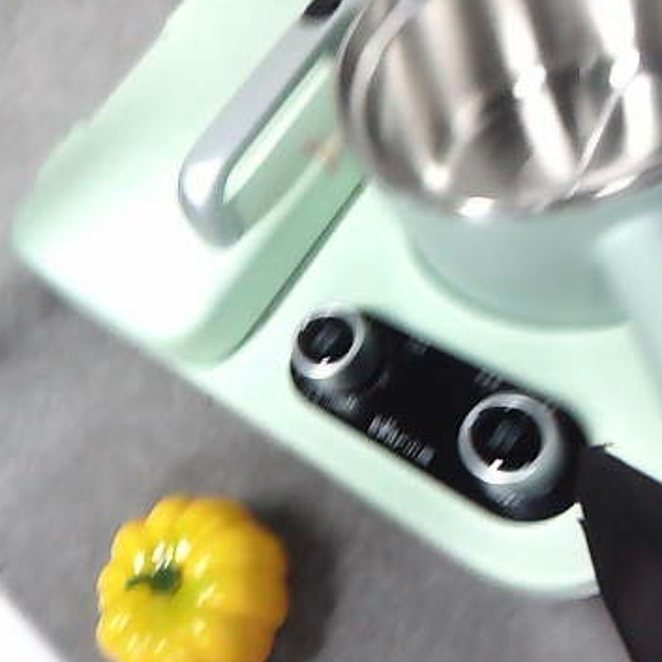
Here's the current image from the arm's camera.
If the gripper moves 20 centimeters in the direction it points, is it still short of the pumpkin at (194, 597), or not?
No.
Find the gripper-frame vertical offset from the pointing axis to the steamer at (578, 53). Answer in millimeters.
Shift 35 millimeters up.
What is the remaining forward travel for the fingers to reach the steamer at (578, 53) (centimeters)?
That'd be 22.2 centimeters.
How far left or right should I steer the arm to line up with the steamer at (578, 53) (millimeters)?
For the steamer at (578, 53): 114 millimeters right.
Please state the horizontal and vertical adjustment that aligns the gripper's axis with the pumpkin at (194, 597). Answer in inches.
The gripper should go 1.3 inches left and 6.8 inches down.
